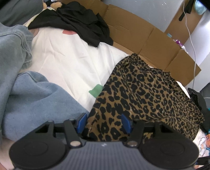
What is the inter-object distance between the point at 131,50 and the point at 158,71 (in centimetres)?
24.1

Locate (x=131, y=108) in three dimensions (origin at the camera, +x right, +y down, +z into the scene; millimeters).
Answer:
(61, 35, 218)

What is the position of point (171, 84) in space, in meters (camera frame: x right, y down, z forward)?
(0.317, -0.038, 0.393)

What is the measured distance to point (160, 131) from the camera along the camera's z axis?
71 mm

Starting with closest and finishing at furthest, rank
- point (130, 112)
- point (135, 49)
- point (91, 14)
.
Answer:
1. point (130, 112)
2. point (91, 14)
3. point (135, 49)

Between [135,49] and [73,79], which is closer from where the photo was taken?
[73,79]

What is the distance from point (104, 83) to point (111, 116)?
103 millimetres

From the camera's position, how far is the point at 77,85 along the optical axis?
0.215m

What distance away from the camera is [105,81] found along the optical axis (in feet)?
0.858

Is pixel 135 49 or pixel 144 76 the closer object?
pixel 144 76

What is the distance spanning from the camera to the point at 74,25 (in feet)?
0.955

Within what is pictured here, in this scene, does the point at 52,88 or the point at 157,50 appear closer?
the point at 52,88

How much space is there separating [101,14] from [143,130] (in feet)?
2.011

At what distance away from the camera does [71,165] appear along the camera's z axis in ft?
0.130

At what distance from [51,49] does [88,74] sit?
0.460 ft

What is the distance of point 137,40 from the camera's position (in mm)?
493

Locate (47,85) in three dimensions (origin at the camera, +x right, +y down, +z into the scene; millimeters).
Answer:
(-105, -13, 157)

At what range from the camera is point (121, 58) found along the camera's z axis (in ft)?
1.232

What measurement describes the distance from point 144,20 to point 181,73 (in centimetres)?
41.2

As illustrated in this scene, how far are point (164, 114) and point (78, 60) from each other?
0.295 meters

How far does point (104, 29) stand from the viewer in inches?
17.89

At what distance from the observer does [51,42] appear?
24.4cm

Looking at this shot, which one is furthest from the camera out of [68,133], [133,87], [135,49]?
[135,49]
